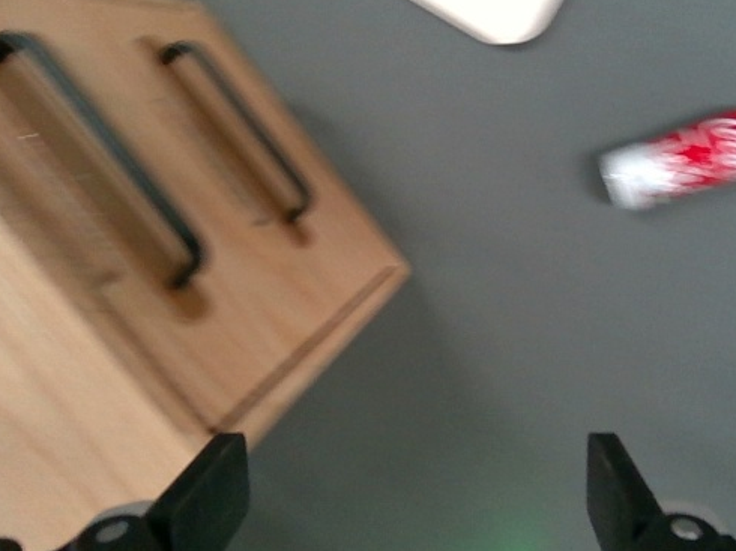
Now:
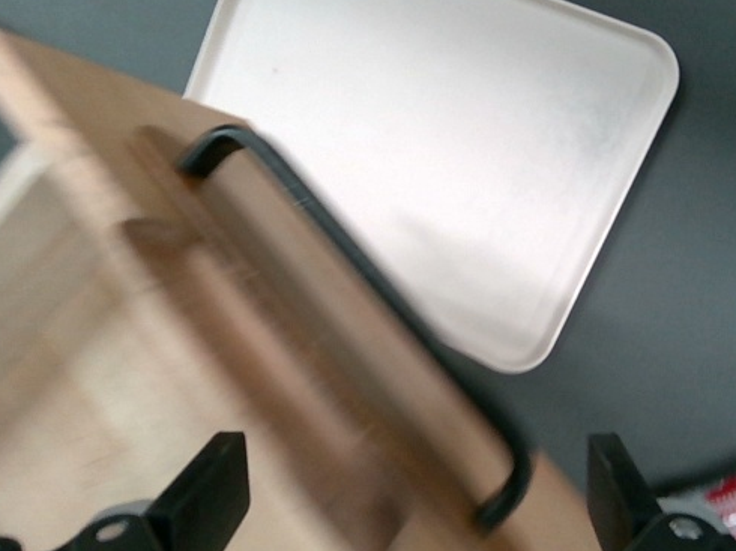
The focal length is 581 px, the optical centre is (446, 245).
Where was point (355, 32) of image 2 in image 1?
out of view
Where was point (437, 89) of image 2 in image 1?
out of view
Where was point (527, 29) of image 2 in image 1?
out of view
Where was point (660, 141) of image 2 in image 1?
out of view
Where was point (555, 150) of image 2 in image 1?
out of view
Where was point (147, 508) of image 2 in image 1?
on the gripper
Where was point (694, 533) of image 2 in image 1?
on the gripper
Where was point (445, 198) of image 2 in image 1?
out of view
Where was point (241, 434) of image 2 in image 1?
on the gripper
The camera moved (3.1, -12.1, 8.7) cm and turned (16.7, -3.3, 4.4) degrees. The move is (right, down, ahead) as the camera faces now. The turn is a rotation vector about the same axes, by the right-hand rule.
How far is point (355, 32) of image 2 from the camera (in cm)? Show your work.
Match in image 1: out of view, so can't triangulate
Depth ≈ 46.5 cm
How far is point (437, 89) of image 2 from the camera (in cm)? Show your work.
Match in image 1: out of view, so can't triangulate
Depth ≈ 45.0 cm
